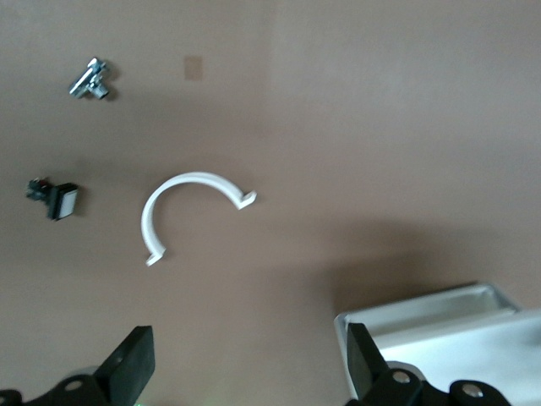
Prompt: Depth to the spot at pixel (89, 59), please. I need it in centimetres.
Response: I'd estimate 42.0 centimetres.

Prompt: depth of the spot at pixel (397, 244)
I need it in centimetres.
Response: Around 53.7 centimetres.

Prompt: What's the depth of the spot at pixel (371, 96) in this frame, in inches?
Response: It's about 17.8 inches away.

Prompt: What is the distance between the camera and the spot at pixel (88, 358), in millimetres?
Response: The camera is 593 millimetres from the spot at pixel (88, 358).

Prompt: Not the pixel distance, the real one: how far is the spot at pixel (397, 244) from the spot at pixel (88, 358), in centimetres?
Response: I get 58.6 centimetres.

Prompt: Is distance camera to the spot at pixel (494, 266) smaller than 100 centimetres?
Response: Yes

